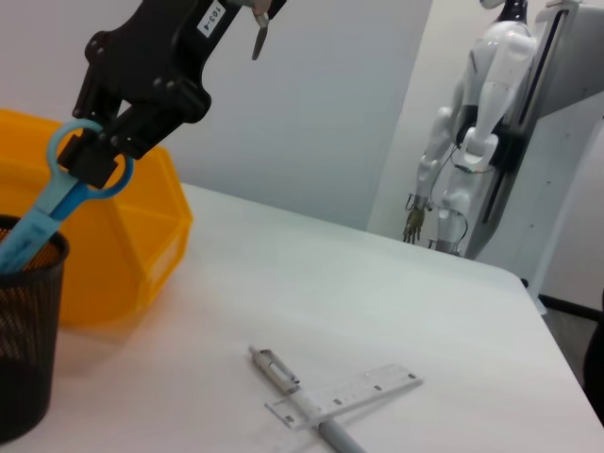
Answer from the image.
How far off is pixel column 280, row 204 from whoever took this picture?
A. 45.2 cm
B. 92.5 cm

B

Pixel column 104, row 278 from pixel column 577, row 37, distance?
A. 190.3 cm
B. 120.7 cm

A

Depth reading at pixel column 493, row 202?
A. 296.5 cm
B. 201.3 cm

B

